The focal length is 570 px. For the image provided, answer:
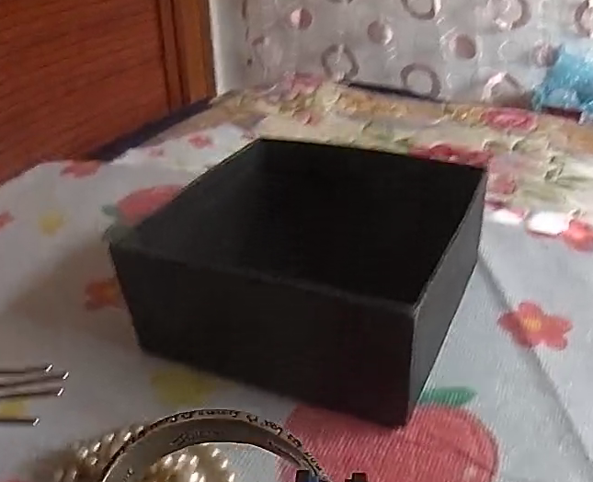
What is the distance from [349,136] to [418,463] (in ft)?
3.724

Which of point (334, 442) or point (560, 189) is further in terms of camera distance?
point (560, 189)

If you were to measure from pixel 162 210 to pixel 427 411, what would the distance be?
0.466ft

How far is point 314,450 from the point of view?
0.637 feet

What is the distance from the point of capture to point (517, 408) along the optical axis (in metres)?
0.203

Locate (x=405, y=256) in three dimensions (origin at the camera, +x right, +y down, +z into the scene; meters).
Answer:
(0.055, 0.007, 0.281)

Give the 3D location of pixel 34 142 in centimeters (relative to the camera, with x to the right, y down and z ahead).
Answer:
(-52.1, -21.6, 104.4)

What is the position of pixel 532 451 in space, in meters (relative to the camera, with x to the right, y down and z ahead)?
(0.087, 0.075, 0.184)

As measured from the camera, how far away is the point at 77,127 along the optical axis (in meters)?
1.146

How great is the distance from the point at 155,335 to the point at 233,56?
7.534ft

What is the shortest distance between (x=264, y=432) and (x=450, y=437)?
9.7 cm

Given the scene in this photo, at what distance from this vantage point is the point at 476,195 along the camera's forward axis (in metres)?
0.238

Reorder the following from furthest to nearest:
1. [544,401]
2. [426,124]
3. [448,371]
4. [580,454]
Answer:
1. [426,124]
2. [448,371]
3. [544,401]
4. [580,454]

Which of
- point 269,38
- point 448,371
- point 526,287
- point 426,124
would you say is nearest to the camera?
point 448,371

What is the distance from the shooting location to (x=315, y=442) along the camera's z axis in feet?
0.647

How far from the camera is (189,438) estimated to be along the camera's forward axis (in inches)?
5.16

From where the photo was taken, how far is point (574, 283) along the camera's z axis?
0.896ft

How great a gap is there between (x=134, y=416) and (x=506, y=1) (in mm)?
2008

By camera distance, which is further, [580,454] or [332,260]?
[332,260]

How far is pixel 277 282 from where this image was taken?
189 millimetres

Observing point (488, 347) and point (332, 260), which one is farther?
point (332, 260)

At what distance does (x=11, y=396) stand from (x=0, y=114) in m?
0.902

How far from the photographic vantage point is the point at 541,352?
0.755ft
